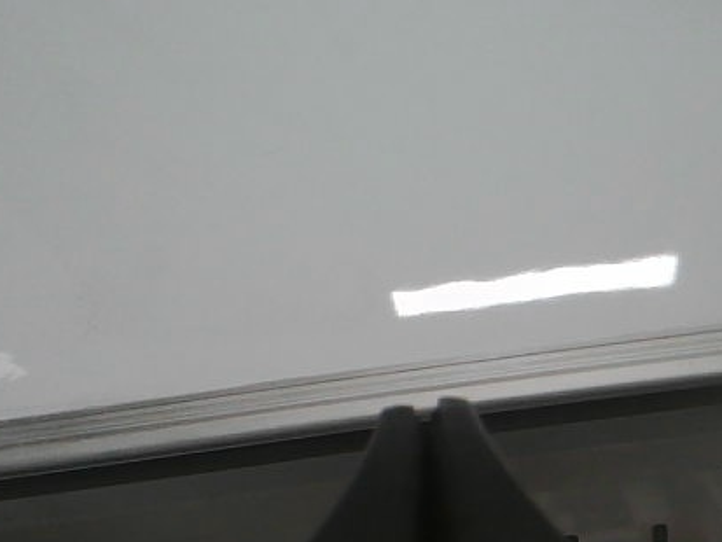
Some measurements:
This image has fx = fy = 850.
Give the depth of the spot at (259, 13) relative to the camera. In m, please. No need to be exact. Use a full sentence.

The spot at (259, 13) sits 0.34m from the camera.

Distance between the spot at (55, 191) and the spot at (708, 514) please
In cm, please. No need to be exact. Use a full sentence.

The distance of the spot at (55, 191) from the spot at (708, 514) is about 31cm.

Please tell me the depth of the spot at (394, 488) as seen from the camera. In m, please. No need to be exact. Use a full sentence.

The depth of the spot at (394, 488) is 0.09m.

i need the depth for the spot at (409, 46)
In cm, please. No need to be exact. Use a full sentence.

The z-distance from the camera to the spot at (409, 46) is 33cm.

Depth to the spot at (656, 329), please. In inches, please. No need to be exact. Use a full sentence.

The z-distance from the camera to the spot at (656, 329) is 12in.

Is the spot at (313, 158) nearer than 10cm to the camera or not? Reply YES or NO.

NO

